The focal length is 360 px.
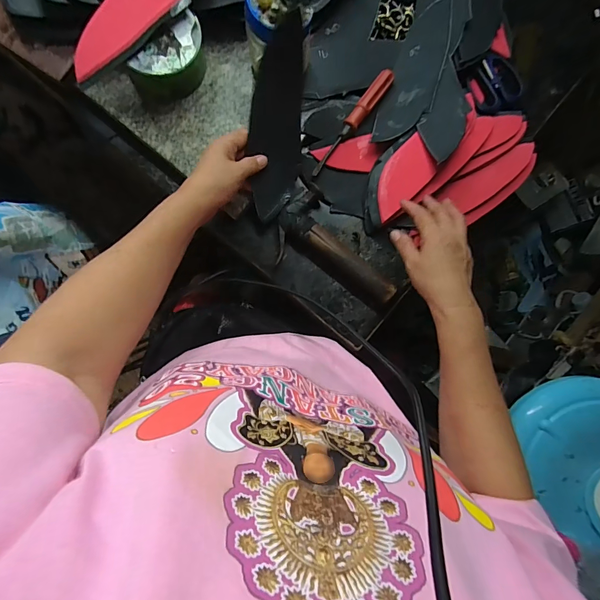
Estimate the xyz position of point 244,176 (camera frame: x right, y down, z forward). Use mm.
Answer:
(-65, -145, 427)

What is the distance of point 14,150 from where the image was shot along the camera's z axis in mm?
1077

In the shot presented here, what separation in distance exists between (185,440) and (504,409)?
0.304 meters

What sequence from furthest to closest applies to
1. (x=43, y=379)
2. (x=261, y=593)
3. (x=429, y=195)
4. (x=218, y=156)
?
(x=429, y=195) > (x=218, y=156) > (x=43, y=379) > (x=261, y=593)

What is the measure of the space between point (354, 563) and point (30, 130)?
1.482 meters

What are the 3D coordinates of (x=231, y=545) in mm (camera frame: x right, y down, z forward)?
(-31, 113, 168)

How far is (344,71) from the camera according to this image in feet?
1.632

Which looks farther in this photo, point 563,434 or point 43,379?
point 563,434

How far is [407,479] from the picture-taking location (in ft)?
0.768

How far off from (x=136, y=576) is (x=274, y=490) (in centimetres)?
8.0

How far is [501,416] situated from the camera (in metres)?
0.350

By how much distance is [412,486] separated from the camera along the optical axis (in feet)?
0.748

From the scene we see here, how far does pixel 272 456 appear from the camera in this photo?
227 millimetres

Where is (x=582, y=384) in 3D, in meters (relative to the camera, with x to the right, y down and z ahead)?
(0.446, 0.133, 0.576)

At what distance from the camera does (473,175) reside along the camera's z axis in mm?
504

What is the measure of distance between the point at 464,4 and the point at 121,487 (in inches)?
26.18

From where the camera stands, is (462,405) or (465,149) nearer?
(462,405)

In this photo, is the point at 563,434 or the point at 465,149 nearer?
the point at 465,149

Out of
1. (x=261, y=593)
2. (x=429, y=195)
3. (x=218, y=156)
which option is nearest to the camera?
(x=261, y=593)

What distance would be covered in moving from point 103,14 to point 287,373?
17.81 inches

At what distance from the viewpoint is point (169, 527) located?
158 millimetres

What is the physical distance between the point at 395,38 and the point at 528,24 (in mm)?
217

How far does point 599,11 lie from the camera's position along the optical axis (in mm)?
561
